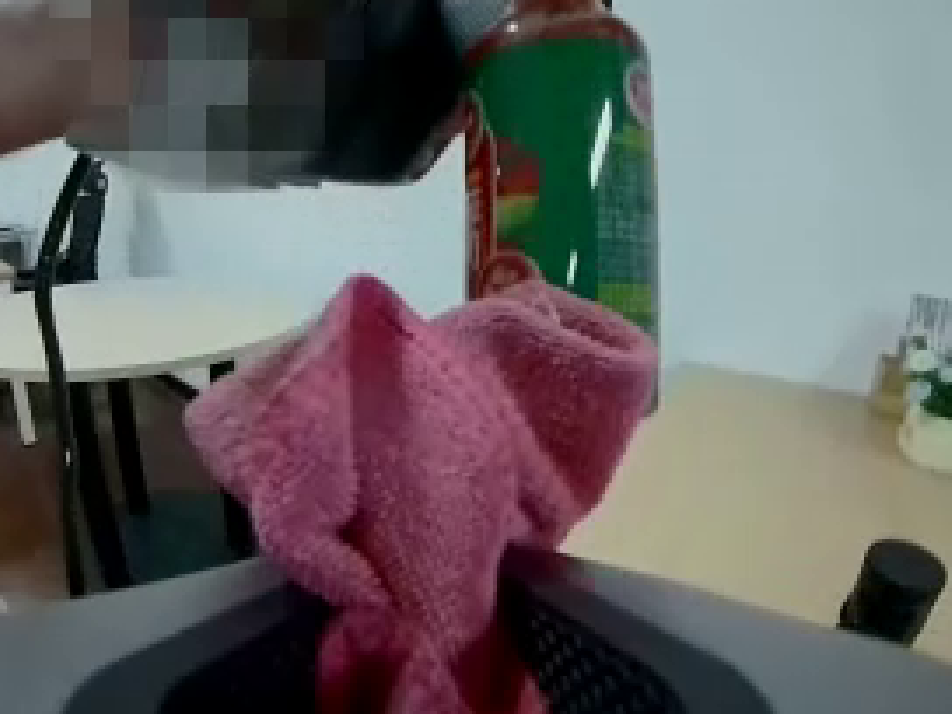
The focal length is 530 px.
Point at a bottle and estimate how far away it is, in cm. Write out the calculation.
Pixel: (565, 169)
Endpoints: (467, 157), (653, 153)
Size in pixels = √((653 − 467)² + (157 − 153)²) = 186 px
Actual size ≈ 4.6 cm
Depth = focal length × actual size ÷ size in pixels = 530 × 4.6 ÷ 186 = 13.1 cm
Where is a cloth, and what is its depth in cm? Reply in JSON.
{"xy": [421, 519], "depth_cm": 8.3}
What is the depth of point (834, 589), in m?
0.370
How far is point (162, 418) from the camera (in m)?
2.254
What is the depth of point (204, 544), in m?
1.462
